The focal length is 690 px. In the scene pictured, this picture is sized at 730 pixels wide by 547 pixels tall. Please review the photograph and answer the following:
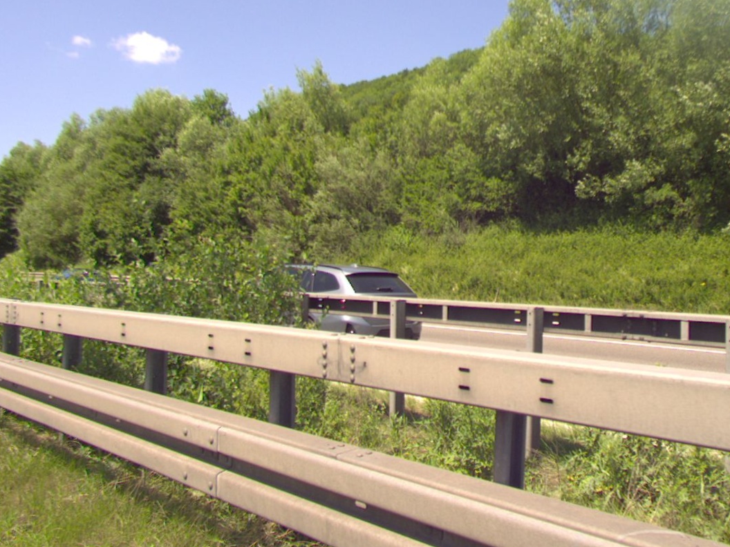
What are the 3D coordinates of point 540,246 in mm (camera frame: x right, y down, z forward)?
(7402, -1108, 28271)

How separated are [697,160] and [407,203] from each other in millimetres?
15432

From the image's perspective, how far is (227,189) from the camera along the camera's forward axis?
4442 centimetres

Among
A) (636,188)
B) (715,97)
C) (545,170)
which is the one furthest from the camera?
(545,170)

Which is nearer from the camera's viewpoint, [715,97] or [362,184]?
[715,97]

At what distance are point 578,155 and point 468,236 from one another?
7.28 metres

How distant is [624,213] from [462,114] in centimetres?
1247

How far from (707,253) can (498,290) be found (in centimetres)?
1685

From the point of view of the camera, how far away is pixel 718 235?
76.4 ft

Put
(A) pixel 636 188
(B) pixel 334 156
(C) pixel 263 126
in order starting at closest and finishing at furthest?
(A) pixel 636 188 → (B) pixel 334 156 → (C) pixel 263 126

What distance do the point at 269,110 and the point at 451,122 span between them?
17.2 metres

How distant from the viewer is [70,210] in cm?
6322

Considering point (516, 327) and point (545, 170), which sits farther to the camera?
point (545, 170)

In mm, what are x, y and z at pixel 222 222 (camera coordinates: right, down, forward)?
(-8477, -3025, 42778)

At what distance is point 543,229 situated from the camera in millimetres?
30175

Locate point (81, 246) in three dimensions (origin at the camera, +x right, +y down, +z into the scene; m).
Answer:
(-22.49, -2.19, 58.13)

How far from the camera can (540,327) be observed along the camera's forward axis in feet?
15.1

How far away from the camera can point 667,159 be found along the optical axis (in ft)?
81.3

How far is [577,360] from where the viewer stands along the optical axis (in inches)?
447

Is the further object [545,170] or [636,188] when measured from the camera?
[545,170]

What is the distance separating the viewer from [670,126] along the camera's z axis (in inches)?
1105

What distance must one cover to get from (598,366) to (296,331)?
19.8ft

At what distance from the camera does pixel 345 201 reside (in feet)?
121
